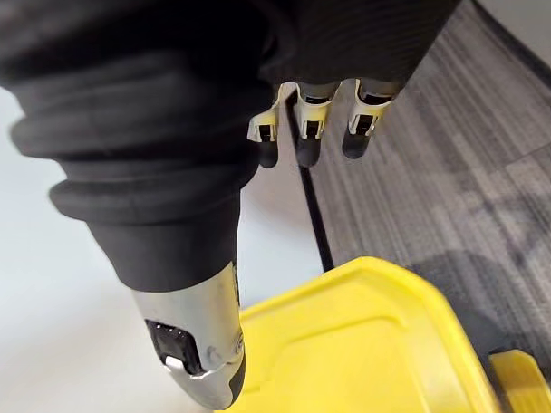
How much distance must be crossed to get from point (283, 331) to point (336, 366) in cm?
7.8

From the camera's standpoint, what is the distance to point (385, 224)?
69.6 centimetres

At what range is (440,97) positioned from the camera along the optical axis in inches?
26.54

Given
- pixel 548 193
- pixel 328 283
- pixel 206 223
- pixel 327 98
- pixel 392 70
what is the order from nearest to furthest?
pixel 206 223, pixel 392 70, pixel 327 98, pixel 328 283, pixel 548 193

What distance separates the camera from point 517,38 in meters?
0.568

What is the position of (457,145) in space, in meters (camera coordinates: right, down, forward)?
(0.397, -0.133, 0.618)

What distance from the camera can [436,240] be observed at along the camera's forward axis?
1.965ft

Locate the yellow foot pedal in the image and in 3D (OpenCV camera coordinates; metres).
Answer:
(528, 382), at (0.374, 0.260, 0.396)

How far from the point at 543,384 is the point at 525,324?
0.098m

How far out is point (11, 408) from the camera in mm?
260

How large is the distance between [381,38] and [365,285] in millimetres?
230

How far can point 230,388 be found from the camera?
0.079m

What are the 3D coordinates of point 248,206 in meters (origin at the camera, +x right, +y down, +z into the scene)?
(-0.068, 0.001, 0.686)

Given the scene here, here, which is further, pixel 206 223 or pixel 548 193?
pixel 548 193

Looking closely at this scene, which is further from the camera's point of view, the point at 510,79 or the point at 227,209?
the point at 510,79

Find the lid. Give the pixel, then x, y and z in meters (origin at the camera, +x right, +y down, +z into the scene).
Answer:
[374, 353], at (0.085, 0.126, 0.232)

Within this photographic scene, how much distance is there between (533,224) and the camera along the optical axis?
489mm

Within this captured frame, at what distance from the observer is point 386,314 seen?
0.236 m

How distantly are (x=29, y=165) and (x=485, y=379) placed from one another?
58.2 cm
